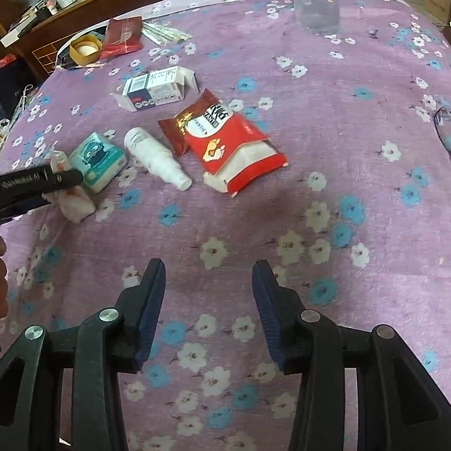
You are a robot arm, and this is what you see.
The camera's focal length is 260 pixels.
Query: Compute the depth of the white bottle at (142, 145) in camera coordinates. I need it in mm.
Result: about 256mm
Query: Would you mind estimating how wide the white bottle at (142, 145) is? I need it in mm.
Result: about 29mm
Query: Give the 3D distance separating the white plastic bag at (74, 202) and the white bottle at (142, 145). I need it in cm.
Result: about 10cm
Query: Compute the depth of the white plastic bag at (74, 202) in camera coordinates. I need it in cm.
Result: about 25cm
